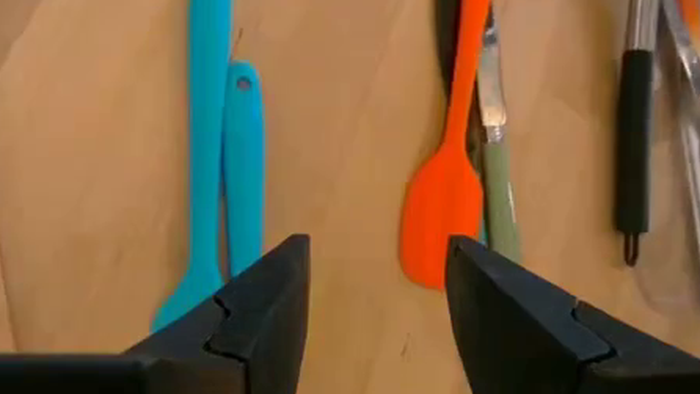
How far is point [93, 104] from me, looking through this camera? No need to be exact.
Roughly 0.19 m from the viewpoint.
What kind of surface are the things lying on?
A light brown, wood-like surface
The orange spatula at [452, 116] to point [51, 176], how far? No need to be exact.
Around 0.18 m, point to point.
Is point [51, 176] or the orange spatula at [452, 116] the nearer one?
Point [51, 176], I think.
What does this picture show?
Black gripper fingers are above a light brown surface holding blue and orange utensils, a green-handled tool and a black-handled tool.
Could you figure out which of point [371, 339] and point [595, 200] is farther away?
The farther one is point [595, 200].
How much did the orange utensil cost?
The photo doesn't show what it cost, so I can't tell.
